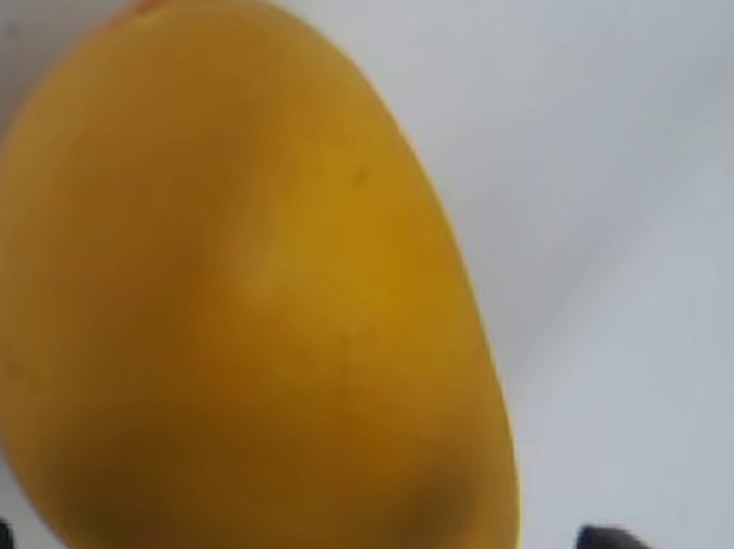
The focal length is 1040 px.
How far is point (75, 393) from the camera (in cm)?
11.5
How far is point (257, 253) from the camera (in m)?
0.11
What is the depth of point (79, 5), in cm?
14.3
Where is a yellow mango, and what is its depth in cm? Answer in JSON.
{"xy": [247, 397], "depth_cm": 11.2}
